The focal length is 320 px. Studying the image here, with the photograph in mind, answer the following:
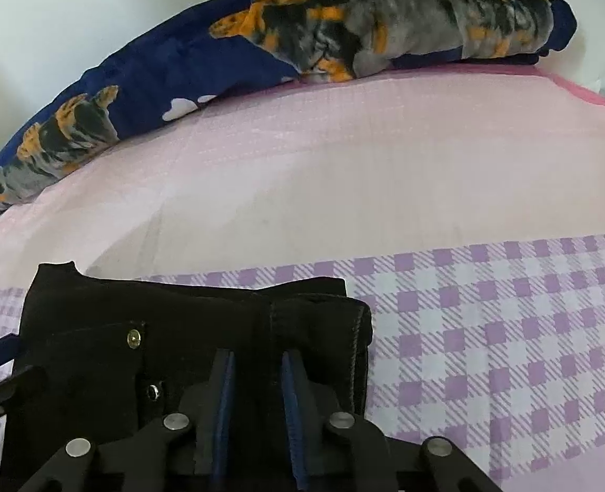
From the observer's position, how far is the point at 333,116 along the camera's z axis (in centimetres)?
30.0

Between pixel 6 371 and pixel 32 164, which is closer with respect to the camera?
pixel 6 371

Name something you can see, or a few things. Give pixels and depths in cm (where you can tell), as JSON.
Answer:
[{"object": "pants", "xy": [92, 340], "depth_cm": 14.6}, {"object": "purple checked band", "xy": [524, 330]}]

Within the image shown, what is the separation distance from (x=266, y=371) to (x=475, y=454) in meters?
0.12

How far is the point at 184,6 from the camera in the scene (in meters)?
0.35

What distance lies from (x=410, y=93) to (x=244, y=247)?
0.24m

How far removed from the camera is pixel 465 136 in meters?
0.25

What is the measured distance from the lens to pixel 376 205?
22.5cm

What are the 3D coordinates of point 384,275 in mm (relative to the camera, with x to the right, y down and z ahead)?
(50, 17, 192)

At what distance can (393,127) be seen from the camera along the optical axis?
27.2 cm

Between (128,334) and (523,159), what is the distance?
312 mm

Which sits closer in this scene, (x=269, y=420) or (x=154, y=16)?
(x=269, y=420)

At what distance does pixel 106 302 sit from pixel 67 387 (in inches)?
2.30

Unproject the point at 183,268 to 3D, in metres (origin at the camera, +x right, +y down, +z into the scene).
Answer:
(-0.088, 0.016, 0.231)

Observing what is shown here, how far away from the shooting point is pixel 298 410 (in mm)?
79

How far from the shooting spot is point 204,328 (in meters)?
0.12

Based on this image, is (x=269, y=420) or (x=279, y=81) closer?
(x=269, y=420)

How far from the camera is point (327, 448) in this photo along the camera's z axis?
0.225ft
